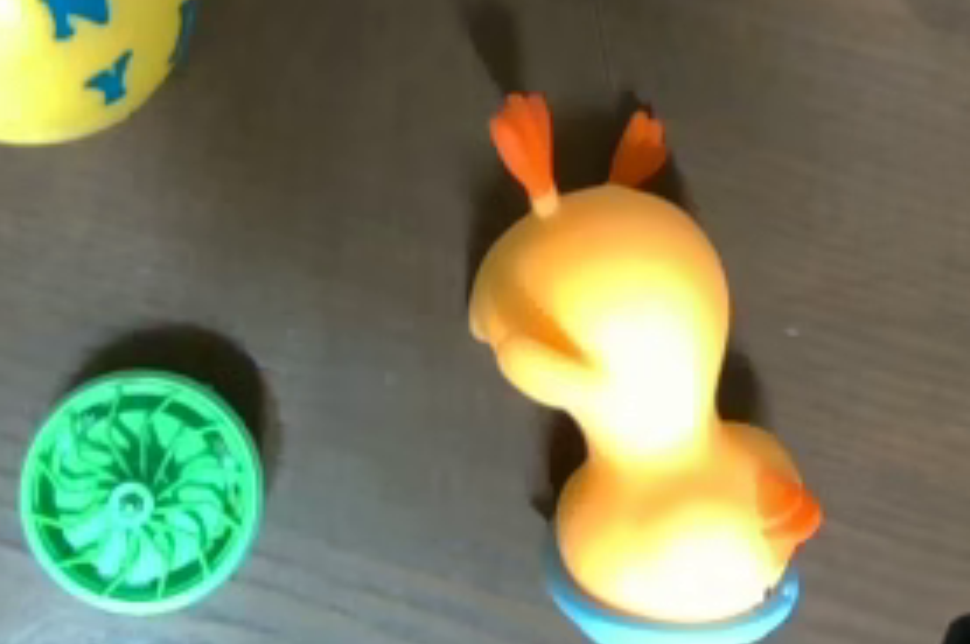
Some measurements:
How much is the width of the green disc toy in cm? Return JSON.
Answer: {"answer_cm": 5.0}
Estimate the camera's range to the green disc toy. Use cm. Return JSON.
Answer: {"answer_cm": 24.0}
